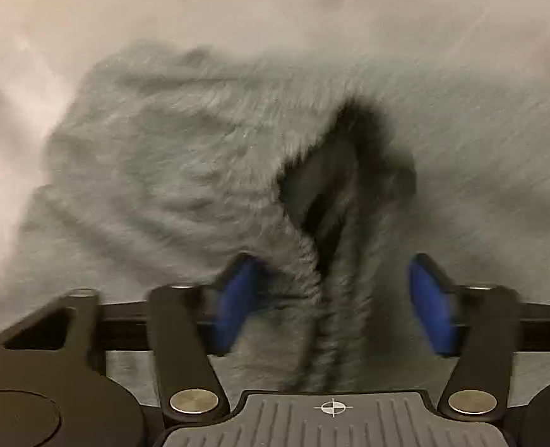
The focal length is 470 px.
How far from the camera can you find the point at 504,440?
0.053 m

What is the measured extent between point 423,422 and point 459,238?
0.510ft

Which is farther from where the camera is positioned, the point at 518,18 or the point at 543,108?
the point at 518,18

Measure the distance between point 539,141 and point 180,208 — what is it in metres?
0.173

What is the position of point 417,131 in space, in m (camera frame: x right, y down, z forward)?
(0.073, -0.047, 0.230)

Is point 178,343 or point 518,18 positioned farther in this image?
point 518,18

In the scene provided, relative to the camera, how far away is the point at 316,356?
0.142m

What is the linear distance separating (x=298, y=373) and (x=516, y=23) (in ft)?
0.850

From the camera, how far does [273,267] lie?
0.141 metres

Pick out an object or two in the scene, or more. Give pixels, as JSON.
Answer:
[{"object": "grey-green fuzzy garment", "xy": [177, 164]}]

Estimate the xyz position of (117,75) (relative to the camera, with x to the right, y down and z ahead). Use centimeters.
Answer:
(-7.8, -6.9, 21.3)

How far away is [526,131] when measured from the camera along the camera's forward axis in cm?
21.0

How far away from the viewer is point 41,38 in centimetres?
44.0

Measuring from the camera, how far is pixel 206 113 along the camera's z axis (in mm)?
175

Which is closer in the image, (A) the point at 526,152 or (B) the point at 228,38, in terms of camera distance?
(A) the point at 526,152

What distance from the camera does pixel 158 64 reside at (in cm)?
21.0

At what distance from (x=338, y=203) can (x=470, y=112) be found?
0.406ft

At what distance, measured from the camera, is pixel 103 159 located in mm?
194
